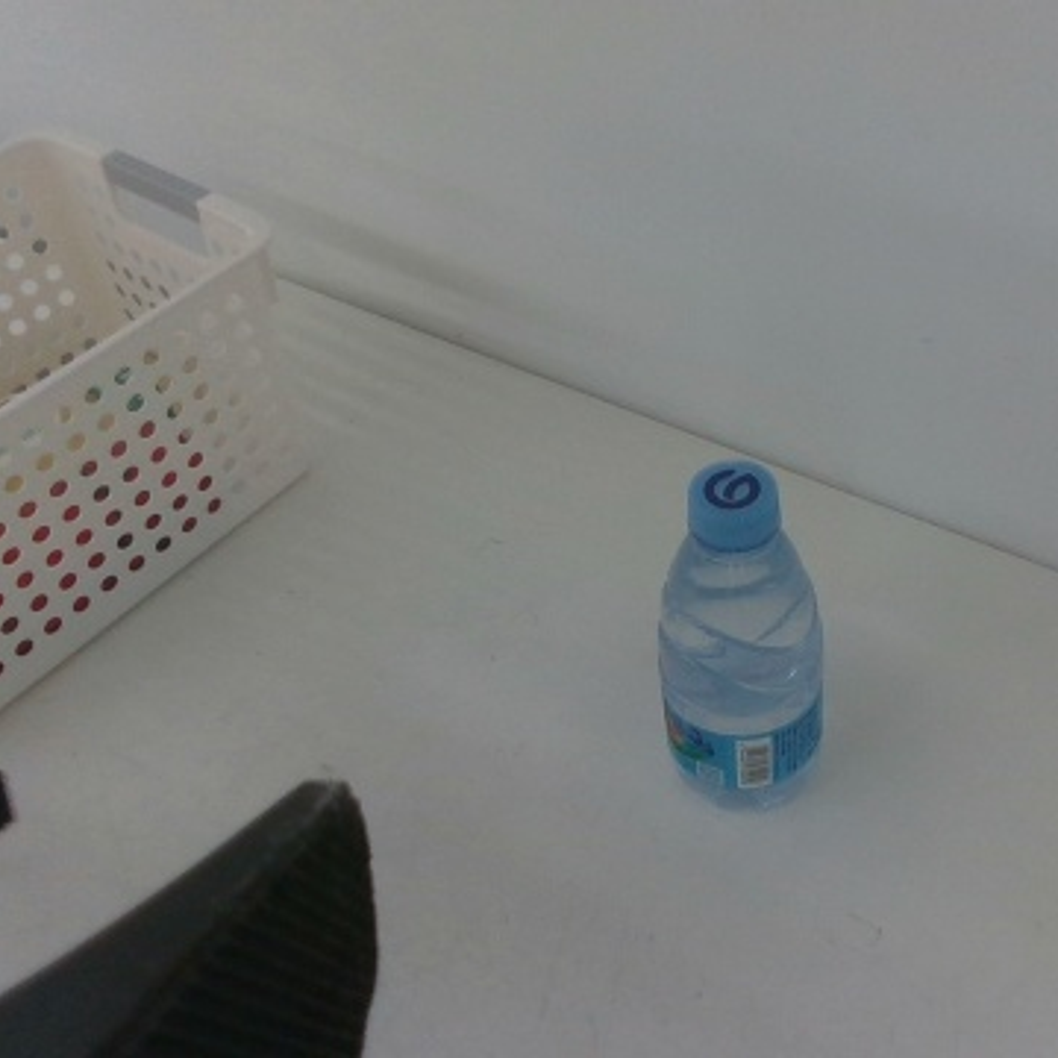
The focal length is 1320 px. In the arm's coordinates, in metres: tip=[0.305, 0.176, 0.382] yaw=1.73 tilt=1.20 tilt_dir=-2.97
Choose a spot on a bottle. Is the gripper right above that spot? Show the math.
Bottle: at (739, 630)
Spot straight below the gripper: below the picture
Offset right in the picture: about -0.001 m
Offset up in the picture: about 0.267 m
Picture right, in the arm's axes = (cos(yaw), sin(yaw)) = (cos(1.73), sin(1.73)) = (-0.159, 0.987)
Picture up, in the arm's axes = (-sin(yaw), cos(yaw)) = (-0.987, -0.159)
Move = offset right * picture right + offset up * picture up = -0.001 * (-0.159, 0.987) + 0.267 * (-0.987, -0.159) = (-0.263, -0.043) m
Goal = tip + move = (0.305, 0.176) + (-0.263, -0.043) = (0.042, 0.133) m
Length of the move = sqrt((-0.263)^2 + (-0.043)^2) = 0.266 m
Lined up (within 0.02 m)? 0.266 >= 0.02, so no
